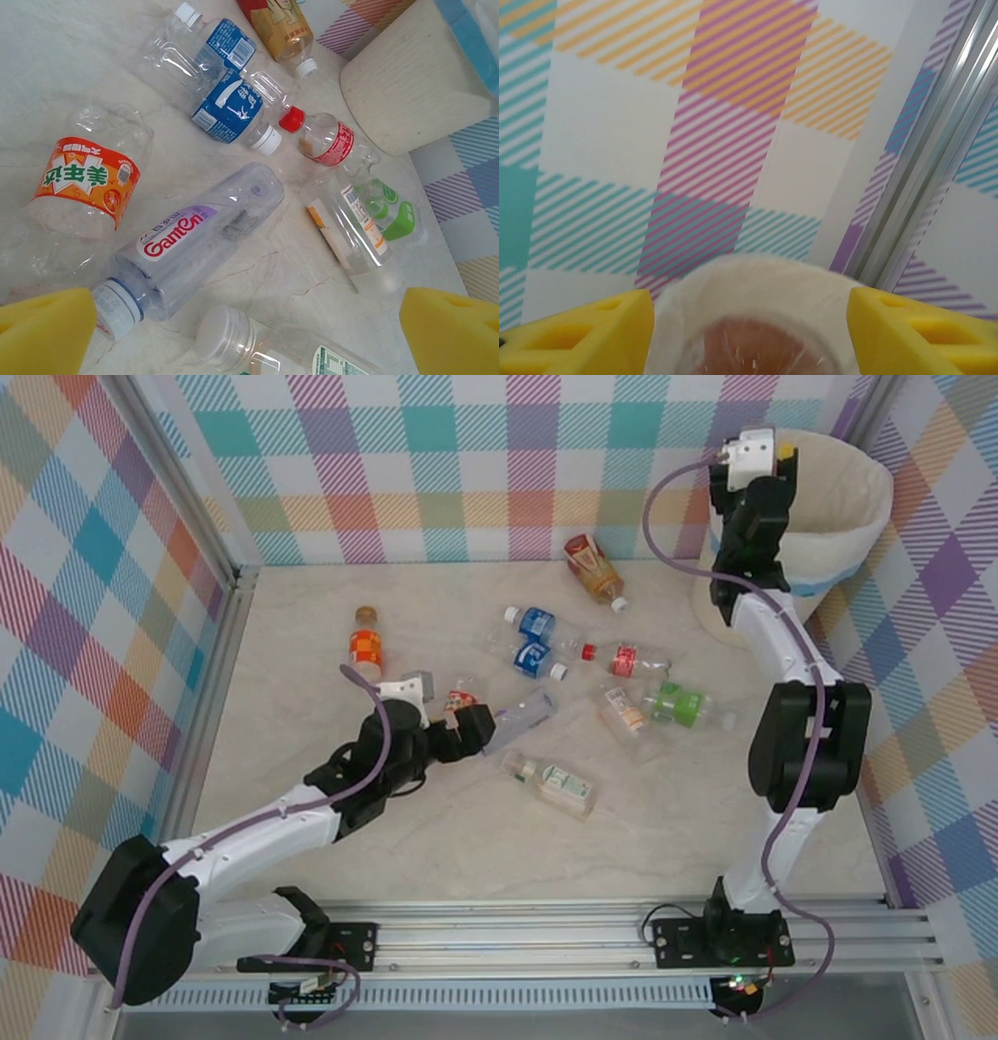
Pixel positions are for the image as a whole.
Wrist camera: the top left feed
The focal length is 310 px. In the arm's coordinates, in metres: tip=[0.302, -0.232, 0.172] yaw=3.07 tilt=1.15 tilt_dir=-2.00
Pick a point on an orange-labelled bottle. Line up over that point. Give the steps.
Orange-labelled bottle: pixel (85, 180)
Spot straight below the gripper: (117, 341)
Gap right in the picture ≈ -0.044 m
Gap up in the picture ≈ 0.076 m
Picture right, in the arm's axes = (cos(yaw), sin(yaw)) = (cos(3.07), sin(3.07)) = (-0.997, 0.072)
Picture up, in the arm's axes = (-sin(yaw), cos(yaw)) = (-0.072, -0.997)
Move = gap right × picture right + gap up × picture up = -0.044 × (-0.997, 0.072) + 0.076 × (-0.072, -0.997) = (0.038, -0.079) m
Goal = tip + move = (0.302, -0.232) + (0.038, -0.079) = (0.340, -0.311) m
Distance to move = √(0.038² + (-0.079)²) = 0.088 m
Lined up to begin with (within 0.02 m)? 0.088 ≥ 0.02, so no
